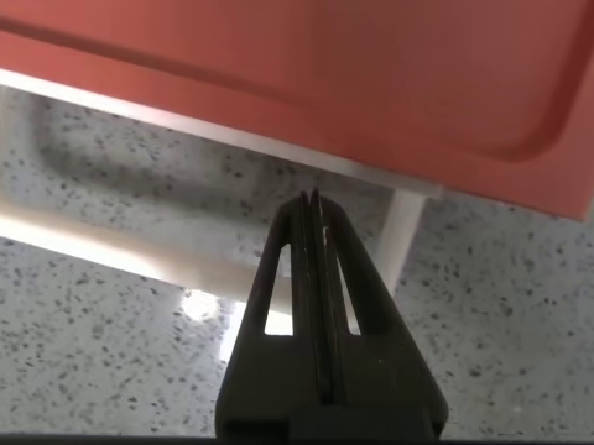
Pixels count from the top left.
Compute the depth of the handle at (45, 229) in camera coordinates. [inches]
5.0 inches.

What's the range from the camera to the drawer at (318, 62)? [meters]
0.089 meters.

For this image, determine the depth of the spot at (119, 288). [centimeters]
17.5 centimeters.

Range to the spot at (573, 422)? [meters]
0.184 meters.

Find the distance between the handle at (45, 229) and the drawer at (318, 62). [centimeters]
10.2 centimeters.

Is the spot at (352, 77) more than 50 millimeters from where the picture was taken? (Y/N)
Y.

